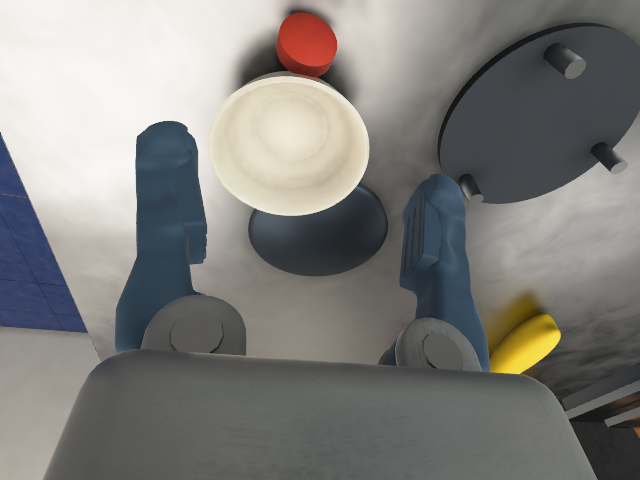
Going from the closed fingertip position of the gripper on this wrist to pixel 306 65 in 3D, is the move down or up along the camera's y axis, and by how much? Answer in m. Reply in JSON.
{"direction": "up", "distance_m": 0.080}

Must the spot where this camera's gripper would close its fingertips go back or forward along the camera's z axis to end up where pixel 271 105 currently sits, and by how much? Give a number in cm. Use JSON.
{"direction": "forward", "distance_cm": 13.2}

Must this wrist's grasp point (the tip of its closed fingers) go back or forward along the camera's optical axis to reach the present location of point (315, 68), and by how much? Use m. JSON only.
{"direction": "forward", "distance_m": 0.089}

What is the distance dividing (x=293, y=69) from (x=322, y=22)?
34 millimetres

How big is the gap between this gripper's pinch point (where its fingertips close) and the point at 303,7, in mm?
154

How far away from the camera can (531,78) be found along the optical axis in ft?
0.808

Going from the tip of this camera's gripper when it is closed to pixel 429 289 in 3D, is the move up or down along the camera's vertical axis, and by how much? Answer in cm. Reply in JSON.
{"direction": "down", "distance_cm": 3.6}

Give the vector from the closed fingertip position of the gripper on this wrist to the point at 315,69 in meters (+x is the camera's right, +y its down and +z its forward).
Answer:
(0.001, -0.080, 0.090)

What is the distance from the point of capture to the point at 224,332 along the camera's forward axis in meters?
0.065

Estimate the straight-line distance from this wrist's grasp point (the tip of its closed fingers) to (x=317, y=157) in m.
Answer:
0.169

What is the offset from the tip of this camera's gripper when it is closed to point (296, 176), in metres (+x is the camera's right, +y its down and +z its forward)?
(-0.016, -0.030, 0.170)

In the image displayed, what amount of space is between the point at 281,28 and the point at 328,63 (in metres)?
0.033

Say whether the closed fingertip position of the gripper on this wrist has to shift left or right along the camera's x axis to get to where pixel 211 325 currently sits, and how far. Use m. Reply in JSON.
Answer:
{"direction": "left", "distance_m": 0.017}

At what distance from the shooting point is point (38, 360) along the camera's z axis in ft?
6.490

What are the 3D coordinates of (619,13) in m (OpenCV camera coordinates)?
(0.193, -0.146, 0.226)

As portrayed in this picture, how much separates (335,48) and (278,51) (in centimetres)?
3.5

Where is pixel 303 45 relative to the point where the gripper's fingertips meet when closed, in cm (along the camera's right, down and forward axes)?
(-0.6, -9.1, 8.3)

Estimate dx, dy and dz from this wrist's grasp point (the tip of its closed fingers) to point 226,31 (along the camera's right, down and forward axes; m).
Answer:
(-0.056, -0.111, 0.102)

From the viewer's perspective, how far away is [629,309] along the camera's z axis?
20.07 inches

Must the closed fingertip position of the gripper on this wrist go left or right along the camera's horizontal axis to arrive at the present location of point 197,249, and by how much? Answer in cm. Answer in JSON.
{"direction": "left", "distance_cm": 2.8}
